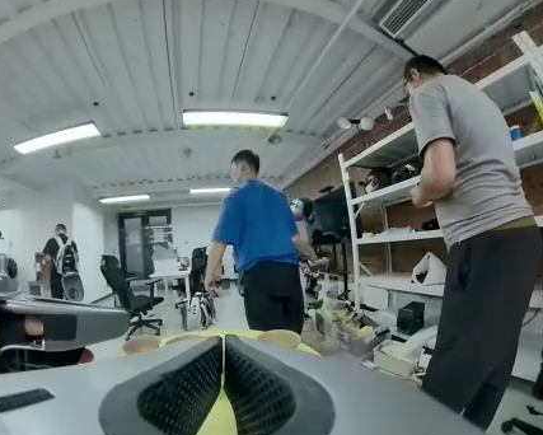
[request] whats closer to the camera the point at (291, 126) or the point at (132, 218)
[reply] The point at (291, 126).
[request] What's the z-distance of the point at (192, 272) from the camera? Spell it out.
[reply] Three hundred twelve centimetres.
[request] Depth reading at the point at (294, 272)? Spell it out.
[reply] One hundred thirteen centimetres.
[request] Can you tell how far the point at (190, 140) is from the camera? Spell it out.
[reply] Two hundred eighty-two centimetres.
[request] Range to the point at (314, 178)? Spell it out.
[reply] Four hundred sixteen centimetres.
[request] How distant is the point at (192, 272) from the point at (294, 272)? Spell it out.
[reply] Two hundred fifty-nine centimetres.
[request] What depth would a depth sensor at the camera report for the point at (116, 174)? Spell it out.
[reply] Three hundred fifty centimetres.
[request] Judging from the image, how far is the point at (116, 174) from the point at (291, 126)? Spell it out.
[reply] Three hundred eighty-nine centimetres.
